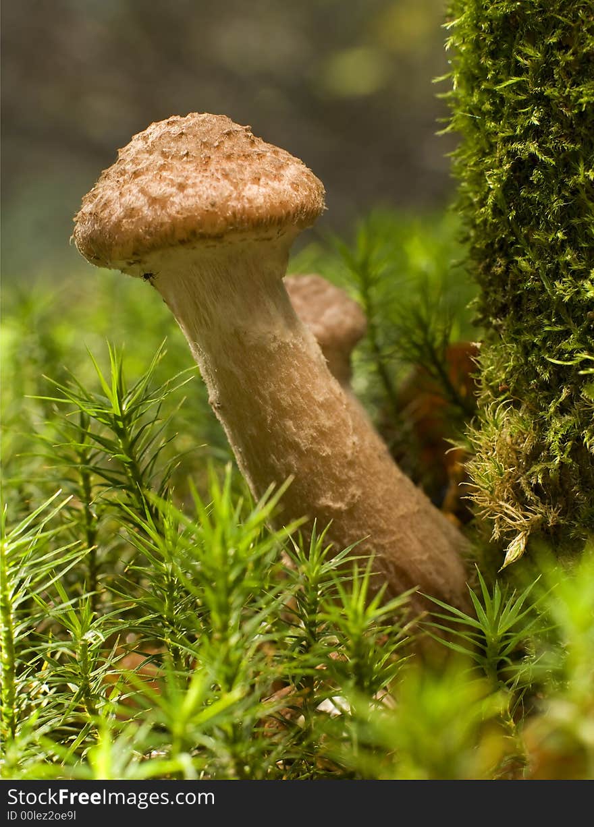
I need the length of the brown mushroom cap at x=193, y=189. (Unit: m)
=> My estimate is 0.039 m.
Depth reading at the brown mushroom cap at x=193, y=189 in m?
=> Roughly 0.148 m from the viewpoint.
